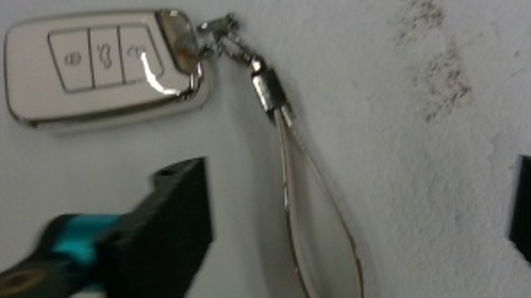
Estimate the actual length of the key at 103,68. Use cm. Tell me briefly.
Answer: Looks like 6.8 cm.
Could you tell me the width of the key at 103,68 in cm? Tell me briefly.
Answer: That'd be about 4.1 cm.
